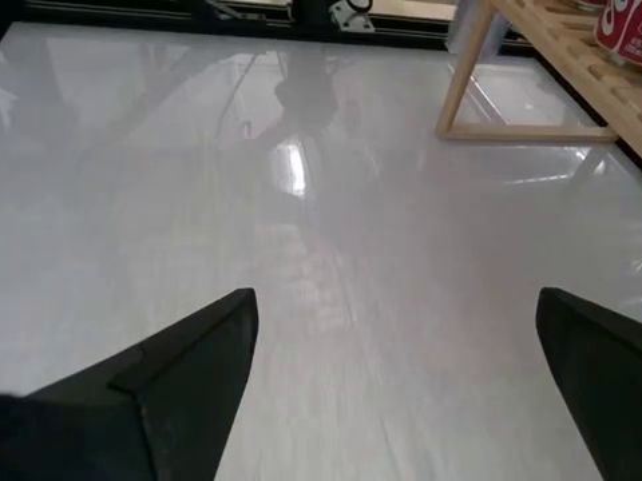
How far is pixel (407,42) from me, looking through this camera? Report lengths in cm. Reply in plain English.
The distance from the camera to pixel (407,42) comes out to 63.5 centimetres.
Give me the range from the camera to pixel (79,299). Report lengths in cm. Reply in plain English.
The distance from the camera to pixel (79,299) is 30.7 centimetres.
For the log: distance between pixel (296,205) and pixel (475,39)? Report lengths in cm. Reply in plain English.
As the crow flies, pixel (296,205) to pixel (475,39) is 23.6 centimetres.
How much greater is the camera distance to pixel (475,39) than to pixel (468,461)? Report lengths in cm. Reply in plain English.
Along the optical axis, pixel (475,39) lies beyond pixel (468,461) by 14.8 centimetres.
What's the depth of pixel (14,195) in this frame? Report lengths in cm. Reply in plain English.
Looking through the camera, pixel (14,195) is about 36.6 centimetres away.
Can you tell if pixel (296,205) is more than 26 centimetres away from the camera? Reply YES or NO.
YES
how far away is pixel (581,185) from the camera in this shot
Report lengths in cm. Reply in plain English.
Seen from the camera, pixel (581,185) lies at a depth of 45.6 centimetres.
